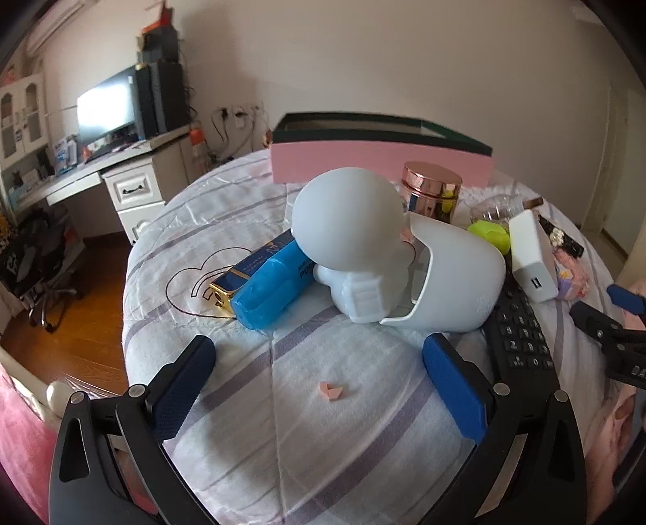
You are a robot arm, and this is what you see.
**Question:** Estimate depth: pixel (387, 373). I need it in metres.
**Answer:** 0.092

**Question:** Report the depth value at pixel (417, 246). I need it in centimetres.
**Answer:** 9.5

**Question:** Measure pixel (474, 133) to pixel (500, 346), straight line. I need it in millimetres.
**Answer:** 1714

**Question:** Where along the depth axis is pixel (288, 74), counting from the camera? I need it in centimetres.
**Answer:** 100.5

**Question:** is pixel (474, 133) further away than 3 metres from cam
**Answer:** Nope.

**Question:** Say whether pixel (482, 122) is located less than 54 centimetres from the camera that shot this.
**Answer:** Nope.

